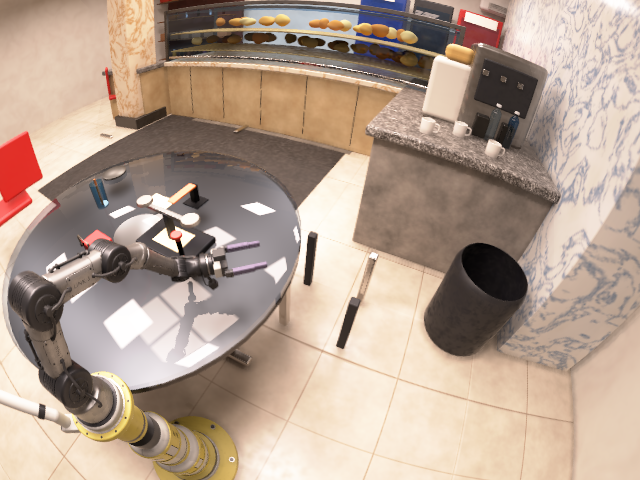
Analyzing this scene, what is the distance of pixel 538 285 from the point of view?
4.566ft

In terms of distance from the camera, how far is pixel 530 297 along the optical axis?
4.737 feet

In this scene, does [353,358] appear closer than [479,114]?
Yes

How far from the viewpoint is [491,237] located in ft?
5.85

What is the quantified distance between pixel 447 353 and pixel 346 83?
9.473 feet

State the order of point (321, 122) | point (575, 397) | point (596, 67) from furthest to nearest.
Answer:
point (321, 122)
point (575, 397)
point (596, 67)

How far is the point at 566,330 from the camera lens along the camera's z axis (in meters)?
1.30

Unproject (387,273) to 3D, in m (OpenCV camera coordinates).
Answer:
(0.483, 0.240, 2.087)

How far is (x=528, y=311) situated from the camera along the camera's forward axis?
1.41 meters

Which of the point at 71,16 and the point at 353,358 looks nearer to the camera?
the point at 353,358

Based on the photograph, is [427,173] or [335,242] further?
[335,242]

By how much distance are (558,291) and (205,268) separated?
5.364ft

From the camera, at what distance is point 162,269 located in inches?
26.09

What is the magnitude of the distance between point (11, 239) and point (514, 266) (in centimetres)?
428.0

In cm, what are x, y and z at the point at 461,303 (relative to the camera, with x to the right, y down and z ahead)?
(73.1, 32.8, 139.7)

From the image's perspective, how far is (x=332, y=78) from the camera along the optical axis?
118.83 inches

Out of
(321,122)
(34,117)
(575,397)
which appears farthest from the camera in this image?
(34,117)

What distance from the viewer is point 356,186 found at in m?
2.94

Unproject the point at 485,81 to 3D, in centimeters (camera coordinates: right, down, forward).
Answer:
(112.2, -107.5, 160.5)

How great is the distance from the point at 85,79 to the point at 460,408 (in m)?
8.55

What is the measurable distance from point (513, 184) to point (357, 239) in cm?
120.3

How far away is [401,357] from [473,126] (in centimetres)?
160.5

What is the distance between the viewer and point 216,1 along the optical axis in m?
5.24
